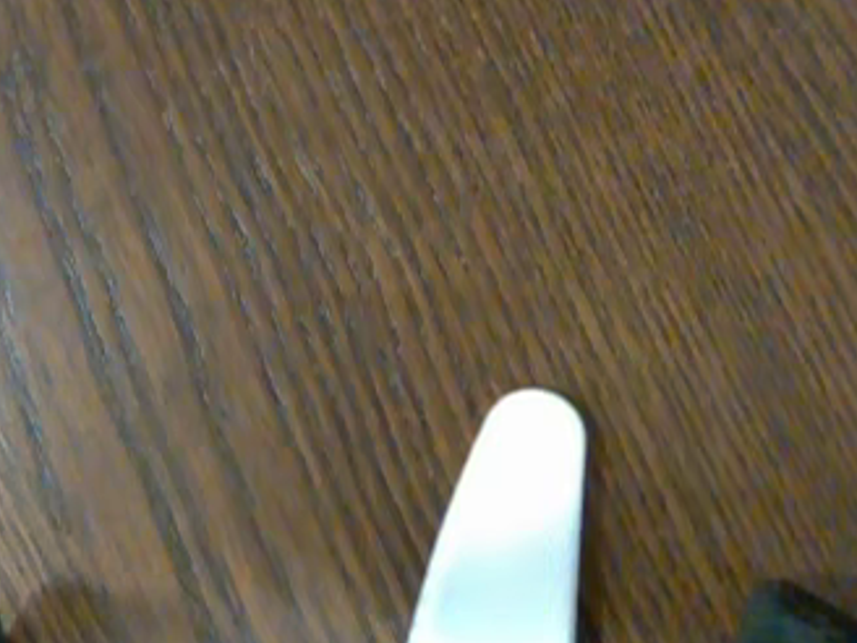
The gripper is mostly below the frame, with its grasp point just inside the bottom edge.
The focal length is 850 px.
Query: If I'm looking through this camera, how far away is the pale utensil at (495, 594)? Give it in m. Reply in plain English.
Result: Approximately 0.098 m.
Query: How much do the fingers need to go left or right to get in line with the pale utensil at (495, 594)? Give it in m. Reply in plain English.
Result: It's 0.014 m right.
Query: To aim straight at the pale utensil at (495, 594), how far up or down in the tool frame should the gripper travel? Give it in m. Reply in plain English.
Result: A correction of 0.002 m up.
